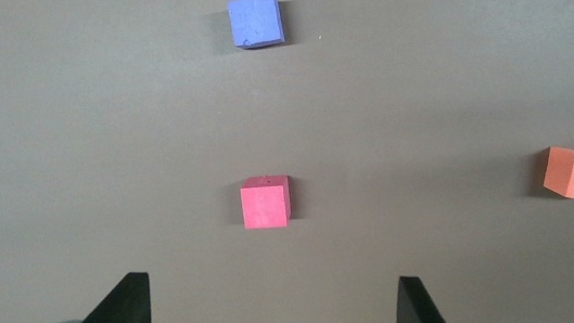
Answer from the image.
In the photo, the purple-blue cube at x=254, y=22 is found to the left of the gripper.
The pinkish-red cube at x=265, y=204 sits 0.411 metres from the gripper's fingertips.
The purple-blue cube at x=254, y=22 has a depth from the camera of 0.539 metres.
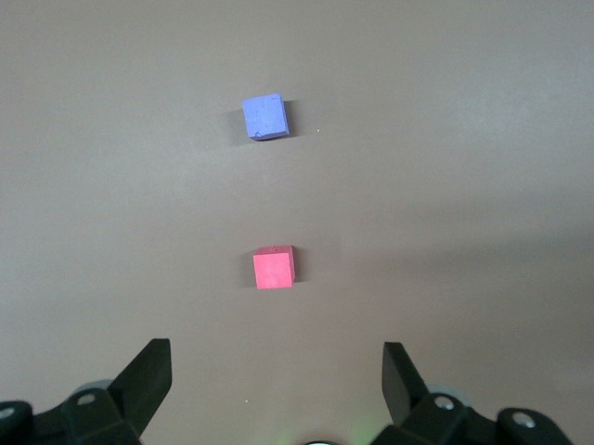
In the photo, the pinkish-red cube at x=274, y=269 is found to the left of the gripper.
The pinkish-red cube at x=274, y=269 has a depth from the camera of 0.593 metres.
